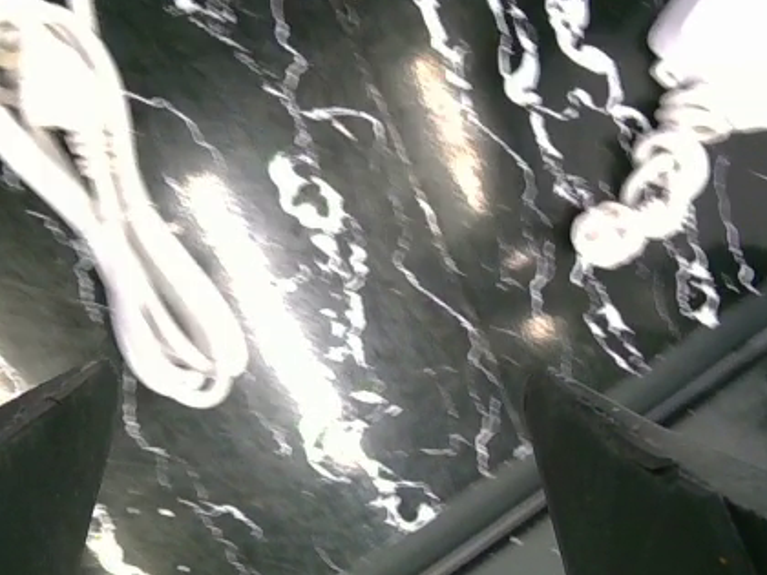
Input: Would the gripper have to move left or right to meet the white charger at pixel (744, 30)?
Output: right
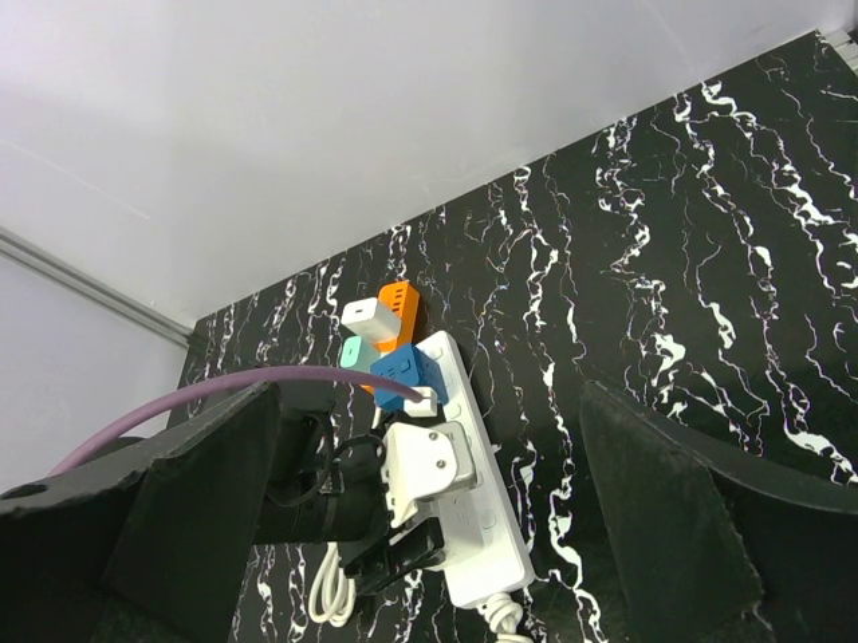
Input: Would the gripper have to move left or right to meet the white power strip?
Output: right
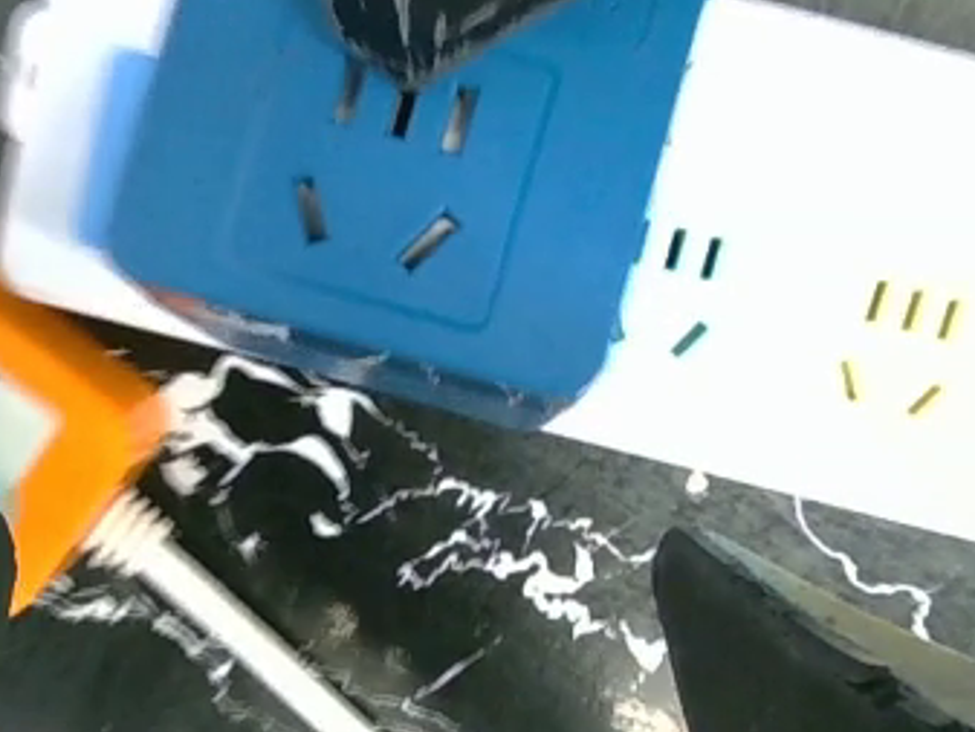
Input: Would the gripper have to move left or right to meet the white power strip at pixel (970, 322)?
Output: right
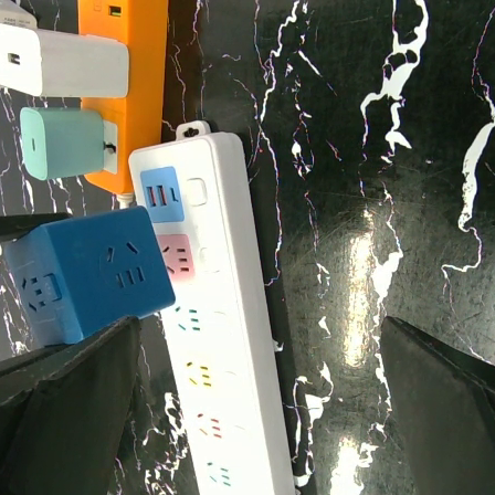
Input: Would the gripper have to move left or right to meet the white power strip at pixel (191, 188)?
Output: left
